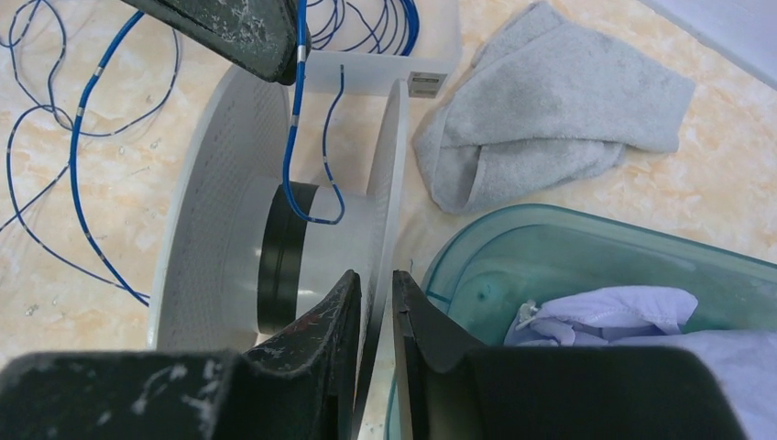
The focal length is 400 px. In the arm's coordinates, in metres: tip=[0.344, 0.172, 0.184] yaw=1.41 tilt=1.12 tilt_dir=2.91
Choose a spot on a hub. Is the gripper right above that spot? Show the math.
Hub: at (316, 247)
Spot straight below the gripper: (349, 301)
Error right in the picture ≈ -0.024 m
Error up in the picture ≈ 0.016 m
Picture right, in the arm's axes = (cos(yaw), sin(yaw)) = (cos(1.41), sin(1.41)) = (0.160, 0.987)
Picture up, in the arm's axes = (-sin(yaw), cos(yaw)) = (-0.987, 0.160)
Move = error right × picture right + error up × picture up = -0.024 × (0.160, 0.987) + 0.016 × (-0.987, 0.160) = (-0.020, -0.021) m
Target = tip + move = (0.344, 0.172) + (-0.020, -0.021) = (0.324, 0.151) m
Distance to move = √((-0.020)² + (-0.021)²) = 0.029 m
Lined up (within 0.02 m)? 0.029 ≥ 0.02, so no
